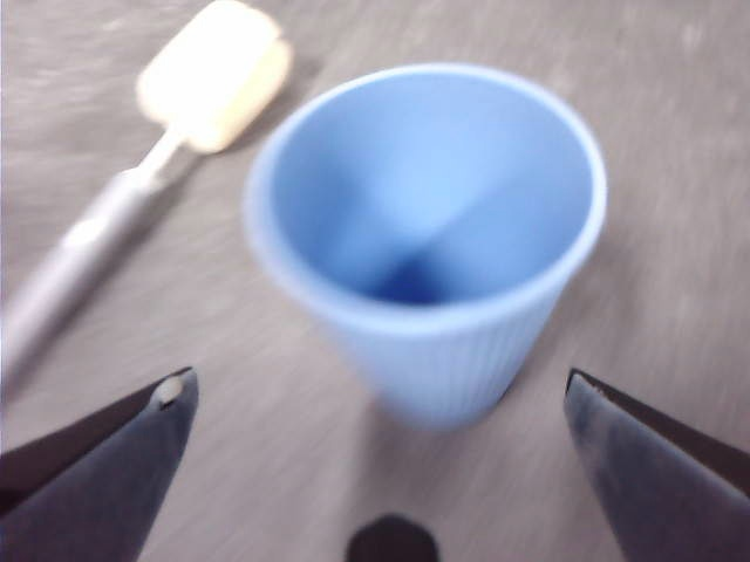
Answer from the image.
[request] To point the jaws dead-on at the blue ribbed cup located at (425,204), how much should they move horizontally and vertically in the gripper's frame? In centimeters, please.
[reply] Shift 1.4 centimeters to the right and 3.3 centimeters up.
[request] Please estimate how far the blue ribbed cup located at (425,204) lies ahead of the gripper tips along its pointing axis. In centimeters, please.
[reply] Something like 5.6 centimeters.
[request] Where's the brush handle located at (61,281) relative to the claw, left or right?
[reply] Confirmed: left.
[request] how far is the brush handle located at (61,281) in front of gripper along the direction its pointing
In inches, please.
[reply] 4.1 inches along the approach axis.
